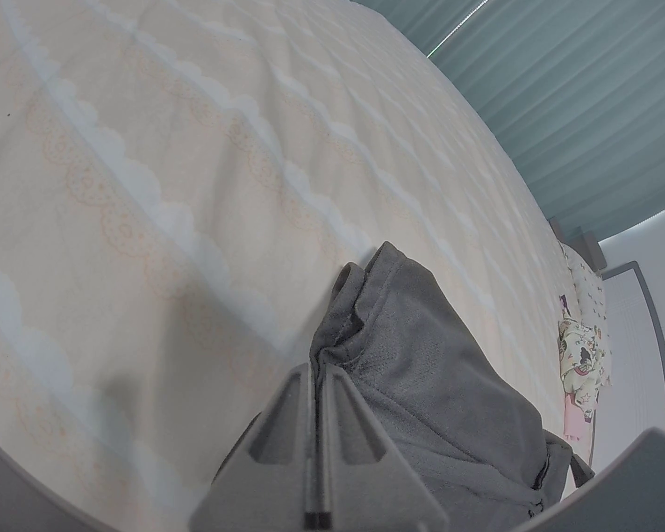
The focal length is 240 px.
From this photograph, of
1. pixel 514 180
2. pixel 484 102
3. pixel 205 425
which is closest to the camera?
pixel 205 425

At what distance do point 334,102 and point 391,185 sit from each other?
0.096m

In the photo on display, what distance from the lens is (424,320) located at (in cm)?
15.8

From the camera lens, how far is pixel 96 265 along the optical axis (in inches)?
2.67

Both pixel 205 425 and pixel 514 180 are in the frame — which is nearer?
pixel 205 425

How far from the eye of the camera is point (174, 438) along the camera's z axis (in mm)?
66

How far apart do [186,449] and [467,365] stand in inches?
7.64

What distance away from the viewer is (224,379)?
0.088m

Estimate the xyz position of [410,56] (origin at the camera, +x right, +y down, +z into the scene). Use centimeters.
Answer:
(24.3, -61.2, 55.1)

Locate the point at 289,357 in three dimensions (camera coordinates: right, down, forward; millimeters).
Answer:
(-20, 43, 108)

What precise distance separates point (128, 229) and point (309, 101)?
0.556 ft

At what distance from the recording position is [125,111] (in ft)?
0.286

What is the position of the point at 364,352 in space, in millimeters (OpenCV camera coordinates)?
(17, 46, 125)

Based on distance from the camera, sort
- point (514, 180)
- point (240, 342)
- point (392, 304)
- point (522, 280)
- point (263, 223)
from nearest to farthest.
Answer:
1. point (240, 342)
2. point (263, 223)
3. point (392, 304)
4. point (522, 280)
5. point (514, 180)

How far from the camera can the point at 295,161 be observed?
0.145m

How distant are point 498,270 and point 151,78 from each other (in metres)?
0.411

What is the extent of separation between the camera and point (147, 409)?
0.212ft

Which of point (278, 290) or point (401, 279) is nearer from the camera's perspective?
point (278, 290)

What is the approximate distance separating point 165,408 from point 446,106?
687 millimetres

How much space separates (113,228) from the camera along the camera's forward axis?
0.076 meters

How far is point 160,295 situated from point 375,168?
182 millimetres

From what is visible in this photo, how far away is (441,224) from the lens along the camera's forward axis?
0.235 metres
